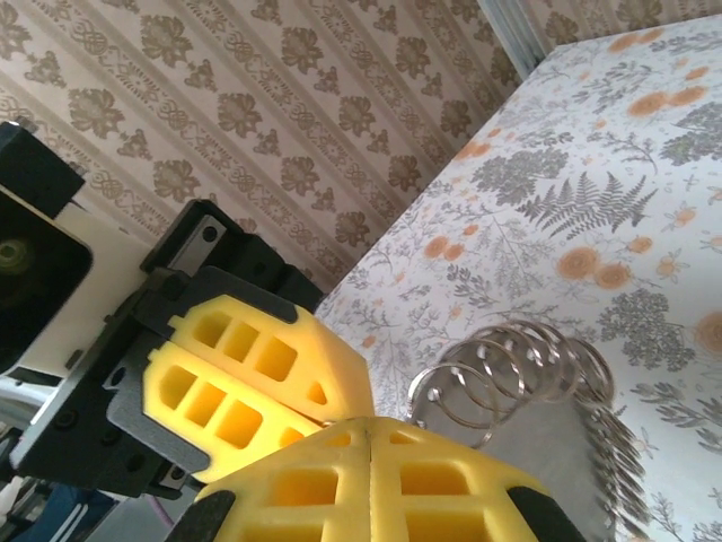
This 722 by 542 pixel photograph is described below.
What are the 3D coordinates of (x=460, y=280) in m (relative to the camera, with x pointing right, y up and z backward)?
(0.119, -0.012, -0.543)

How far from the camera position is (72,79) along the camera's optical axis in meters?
0.589

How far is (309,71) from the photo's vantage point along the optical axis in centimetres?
70.1

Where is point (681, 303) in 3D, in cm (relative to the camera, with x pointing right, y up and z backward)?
(25.4, -2.6, -34.8)

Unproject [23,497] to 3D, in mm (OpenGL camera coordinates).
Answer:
(-825, -548, -1055)

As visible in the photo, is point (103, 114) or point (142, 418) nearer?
point (142, 418)

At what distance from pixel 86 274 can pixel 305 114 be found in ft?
2.112

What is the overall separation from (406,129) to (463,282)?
37.2 cm

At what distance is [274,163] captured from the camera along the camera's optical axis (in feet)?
2.369

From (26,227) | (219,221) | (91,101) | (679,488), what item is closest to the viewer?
(26,227)

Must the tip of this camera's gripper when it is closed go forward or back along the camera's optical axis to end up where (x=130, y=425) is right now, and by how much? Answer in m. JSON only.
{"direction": "forward", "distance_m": 0.024}

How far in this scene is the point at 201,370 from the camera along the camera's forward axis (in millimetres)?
119

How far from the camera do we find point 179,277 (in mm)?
138

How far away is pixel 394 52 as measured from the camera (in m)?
0.742

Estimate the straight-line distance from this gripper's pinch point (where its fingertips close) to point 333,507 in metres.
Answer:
0.035

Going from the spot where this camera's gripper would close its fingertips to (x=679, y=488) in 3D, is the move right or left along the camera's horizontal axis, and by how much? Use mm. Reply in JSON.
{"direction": "right", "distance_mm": 199}

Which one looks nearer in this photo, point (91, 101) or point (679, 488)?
point (679, 488)

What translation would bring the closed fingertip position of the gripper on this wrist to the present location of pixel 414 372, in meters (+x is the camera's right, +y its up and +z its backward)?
(0.056, -0.079, -0.404)

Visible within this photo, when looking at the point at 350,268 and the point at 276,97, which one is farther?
the point at 350,268

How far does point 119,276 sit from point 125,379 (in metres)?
0.039

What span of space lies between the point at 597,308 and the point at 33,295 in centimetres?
40.9

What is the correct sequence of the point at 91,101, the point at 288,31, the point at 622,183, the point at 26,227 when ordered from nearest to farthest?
the point at 26,227 → the point at 622,183 → the point at 91,101 → the point at 288,31

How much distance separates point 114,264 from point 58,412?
0.047m

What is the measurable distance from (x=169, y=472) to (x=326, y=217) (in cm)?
64.4

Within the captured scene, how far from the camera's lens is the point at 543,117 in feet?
2.138

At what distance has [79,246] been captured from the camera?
123 millimetres

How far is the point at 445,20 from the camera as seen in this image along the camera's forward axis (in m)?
0.758
